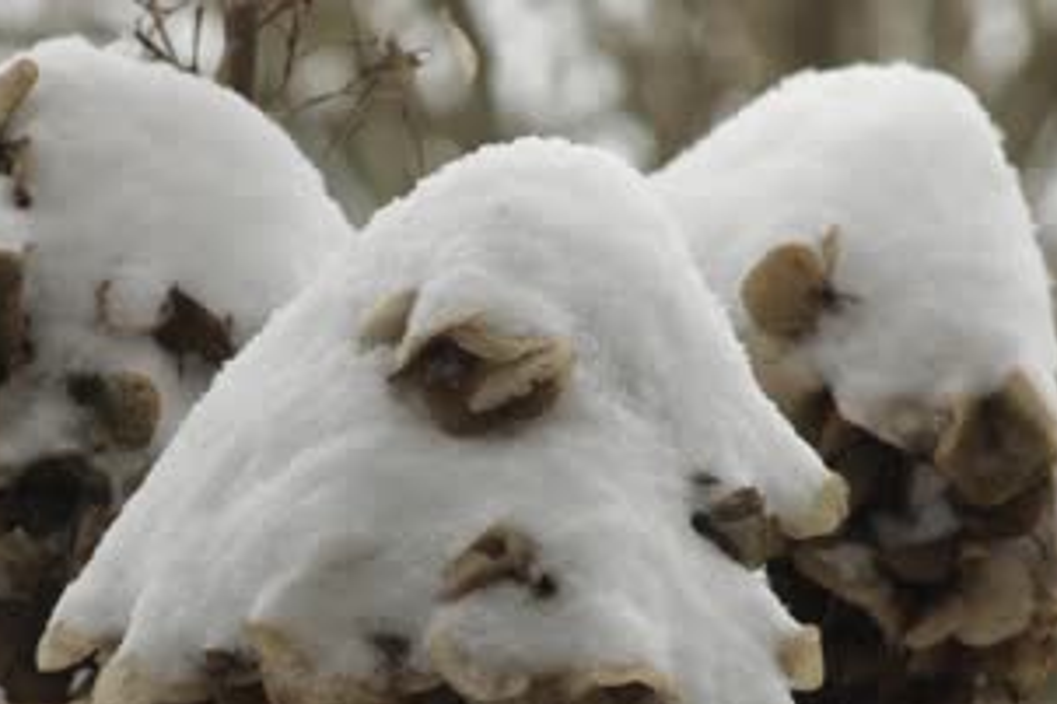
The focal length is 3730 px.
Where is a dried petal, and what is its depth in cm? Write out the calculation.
Location: (1002, 443)
Edge pixels: (953, 485), (1048, 408)
Size in the image = sqrt((1048 - 953)**2 + (485 - 408)**2) = 122 px
True size ~ 2.3 cm
Depth = focal length * true size / size in the image = 3730 * 2.3 / 122 = 70.3 cm
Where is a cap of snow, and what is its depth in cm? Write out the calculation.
Location: (411, 492)
Edge pixels: (110, 534), (810, 450)
Size in the image = sqrt((810 - 110)**2 + (534 - 450)**2) = 705 px
True size ~ 12.0 cm
Depth = focal length * true size / size in the image = 3730 * 12.0 / 705 = 63.5 cm
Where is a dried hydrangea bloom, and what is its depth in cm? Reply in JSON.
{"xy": [908, 404], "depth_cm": 71.8}
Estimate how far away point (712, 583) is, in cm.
63.0
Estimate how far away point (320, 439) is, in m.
0.633
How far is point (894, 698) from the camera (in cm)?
73.7
